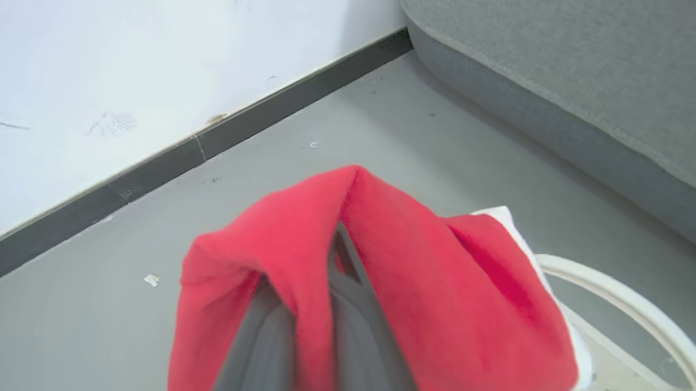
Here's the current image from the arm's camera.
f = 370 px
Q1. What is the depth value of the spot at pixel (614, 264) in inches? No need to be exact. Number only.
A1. 16

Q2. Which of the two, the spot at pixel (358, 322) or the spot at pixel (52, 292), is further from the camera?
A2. spot at pixel (52, 292)

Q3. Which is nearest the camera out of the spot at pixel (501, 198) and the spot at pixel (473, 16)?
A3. spot at pixel (473, 16)

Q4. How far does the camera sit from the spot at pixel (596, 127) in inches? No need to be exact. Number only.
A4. 13

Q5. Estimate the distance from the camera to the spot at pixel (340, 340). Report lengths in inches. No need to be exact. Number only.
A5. 3

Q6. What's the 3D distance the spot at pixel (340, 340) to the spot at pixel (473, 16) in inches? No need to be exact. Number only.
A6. 15

